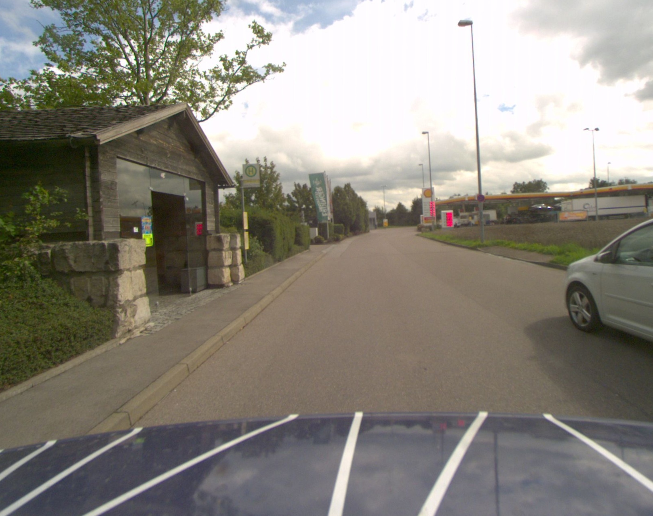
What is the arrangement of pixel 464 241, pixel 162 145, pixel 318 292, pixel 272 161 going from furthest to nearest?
pixel 272 161 → pixel 464 241 → pixel 318 292 → pixel 162 145

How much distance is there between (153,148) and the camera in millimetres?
6728

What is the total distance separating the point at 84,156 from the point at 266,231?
27.5 feet

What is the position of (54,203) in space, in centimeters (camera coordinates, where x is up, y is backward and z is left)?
(74, -515, 352)

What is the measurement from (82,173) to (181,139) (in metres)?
3.05

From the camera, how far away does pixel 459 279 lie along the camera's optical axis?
10596mm

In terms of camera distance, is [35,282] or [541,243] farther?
[541,243]

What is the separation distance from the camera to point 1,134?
5.98 metres

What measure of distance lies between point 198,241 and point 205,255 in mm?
599

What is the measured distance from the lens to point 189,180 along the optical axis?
813cm

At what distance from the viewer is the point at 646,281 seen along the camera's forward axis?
3654 millimetres

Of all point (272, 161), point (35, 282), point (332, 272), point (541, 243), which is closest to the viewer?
point (35, 282)

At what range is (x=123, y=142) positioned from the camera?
543 cm

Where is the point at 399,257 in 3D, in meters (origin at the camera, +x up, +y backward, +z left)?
(0.04, -17.60, -3.62)

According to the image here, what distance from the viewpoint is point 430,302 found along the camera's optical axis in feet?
25.4

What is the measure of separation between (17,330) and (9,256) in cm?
98

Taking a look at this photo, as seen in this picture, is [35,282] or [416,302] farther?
[416,302]

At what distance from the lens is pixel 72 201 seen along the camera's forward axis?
512 centimetres

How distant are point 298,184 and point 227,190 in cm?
3532

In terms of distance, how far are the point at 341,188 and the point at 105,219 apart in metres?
39.2

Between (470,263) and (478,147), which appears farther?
(478,147)

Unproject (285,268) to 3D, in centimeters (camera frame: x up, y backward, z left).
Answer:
(-37, -1377, 140)

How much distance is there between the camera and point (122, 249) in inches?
226
